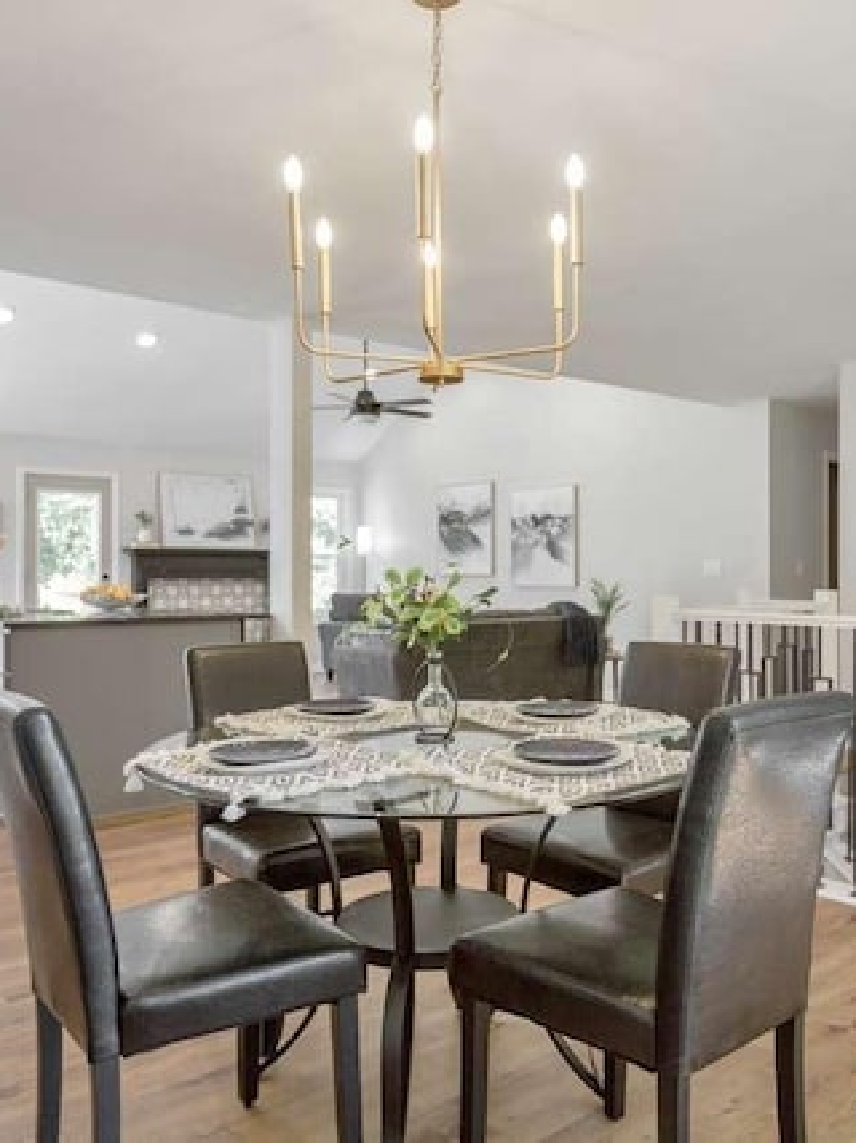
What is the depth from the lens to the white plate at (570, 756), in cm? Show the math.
Opposite edges: (502, 756), (625, 756)
Physical span parallel to the image plane ≈ 23.3 cm
Span in the image = 625 - 502 = 123 px
Focal length ≈ 990 px
Distance from the camera = focal length * physical span / span in the image = 990 * 23.3 / 123 = 187.5 cm
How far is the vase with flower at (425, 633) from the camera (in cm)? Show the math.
Opposite edges: (427, 571), (428, 743)
Physical span parallel to the image plane ≈ 37.2 cm
Span in the image = sqrt((428 - 427)^2 + (743 - 571)^2) = 172 px
Distance from the camera = focal length * physical span / span in the image = 990 * 37.2 / 172 = 214.1 cm
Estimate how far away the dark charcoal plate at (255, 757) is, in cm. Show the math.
Opposite edges: (206, 756), (317, 751)
Physical span parallel to the image plane ≈ 21.5 cm
Span in the image = sqrt((317 - 206)^2 + (756 - 751)^2) = 111 px
Distance from the camera = focal length * physical span / span in the image = 990 * 21.5 / 111 = 191.8 cm
